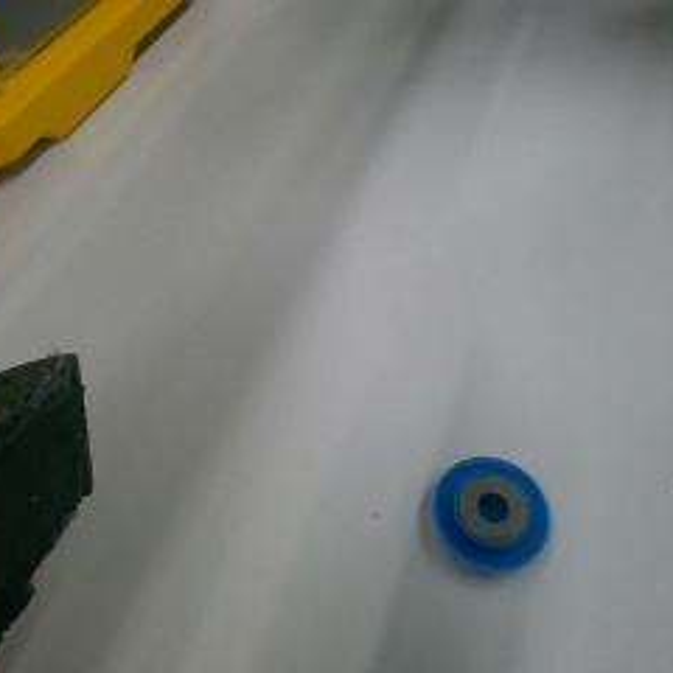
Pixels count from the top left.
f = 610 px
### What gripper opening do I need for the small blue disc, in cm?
2.8

